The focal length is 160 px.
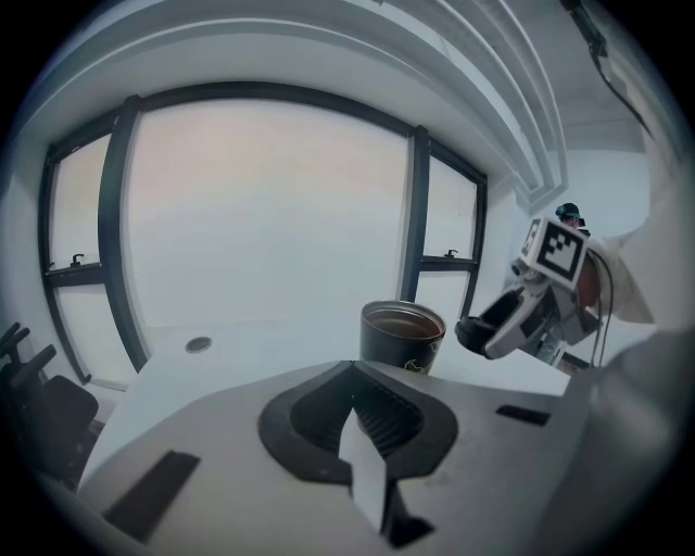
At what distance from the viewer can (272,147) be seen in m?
0.618

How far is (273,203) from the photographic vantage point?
0.691m

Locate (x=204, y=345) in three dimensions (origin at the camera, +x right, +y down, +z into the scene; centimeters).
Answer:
(-34.3, 15.8, 29.2)

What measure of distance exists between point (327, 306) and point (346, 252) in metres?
0.327

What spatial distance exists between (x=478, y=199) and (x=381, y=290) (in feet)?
4.466

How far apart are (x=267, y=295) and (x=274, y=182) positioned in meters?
0.558

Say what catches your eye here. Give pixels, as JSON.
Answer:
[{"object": "cup", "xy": [403, 335]}]

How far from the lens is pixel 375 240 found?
3.099 ft

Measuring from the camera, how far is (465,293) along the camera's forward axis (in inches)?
58.90

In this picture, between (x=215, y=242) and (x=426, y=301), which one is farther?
(x=426, y=301)

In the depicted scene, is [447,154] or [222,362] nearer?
[222,362]

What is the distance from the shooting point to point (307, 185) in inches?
28.80

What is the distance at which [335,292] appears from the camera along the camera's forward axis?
91.8 cm

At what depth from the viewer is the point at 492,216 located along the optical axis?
123.6 centimetres

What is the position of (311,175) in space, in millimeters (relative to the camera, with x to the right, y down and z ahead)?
(-199, -518, 725)

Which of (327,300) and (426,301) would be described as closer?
(327,300)

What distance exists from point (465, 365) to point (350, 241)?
2.477 feet

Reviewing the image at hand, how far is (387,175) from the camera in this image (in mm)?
877
